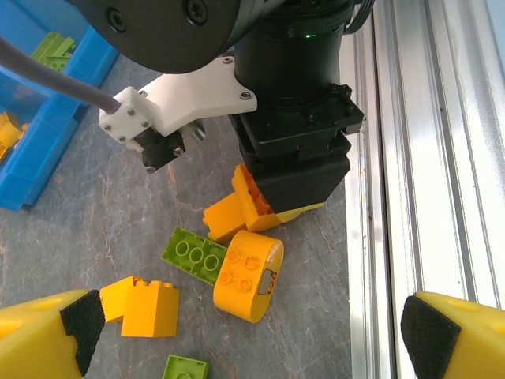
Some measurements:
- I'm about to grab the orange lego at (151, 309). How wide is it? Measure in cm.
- 4.3 centimetres
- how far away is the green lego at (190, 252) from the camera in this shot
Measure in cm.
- 26.0 centimetres
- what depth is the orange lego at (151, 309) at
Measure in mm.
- 246 millimetres
